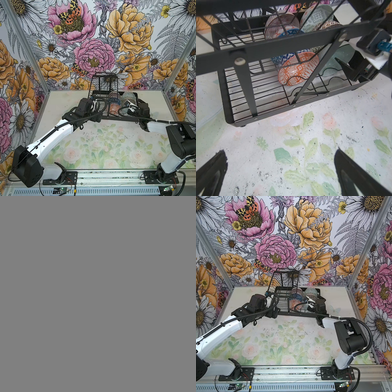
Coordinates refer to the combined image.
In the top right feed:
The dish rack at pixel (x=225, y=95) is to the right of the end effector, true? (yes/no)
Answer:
no
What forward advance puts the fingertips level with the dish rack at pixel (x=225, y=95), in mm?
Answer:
182mm
